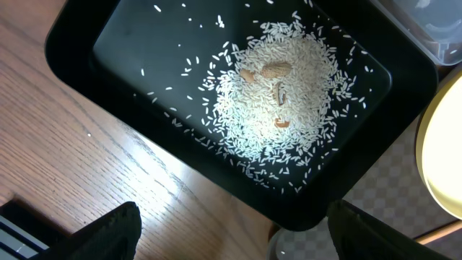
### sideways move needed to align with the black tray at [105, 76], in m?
left 0.118 meters

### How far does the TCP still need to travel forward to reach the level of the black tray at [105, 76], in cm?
14.5 centimeters

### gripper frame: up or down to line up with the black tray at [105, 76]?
up

